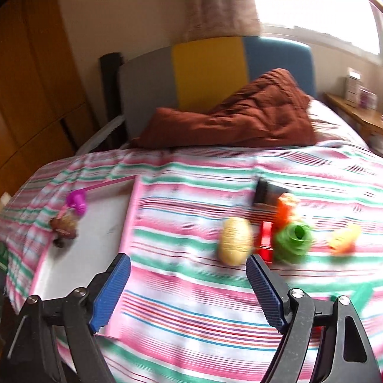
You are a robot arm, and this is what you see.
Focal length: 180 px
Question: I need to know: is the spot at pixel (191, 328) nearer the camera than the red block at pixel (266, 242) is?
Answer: Yes

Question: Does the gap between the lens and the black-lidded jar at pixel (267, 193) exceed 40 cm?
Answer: No

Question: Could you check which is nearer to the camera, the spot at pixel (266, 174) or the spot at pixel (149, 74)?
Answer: The spot at pixel (266, 174)

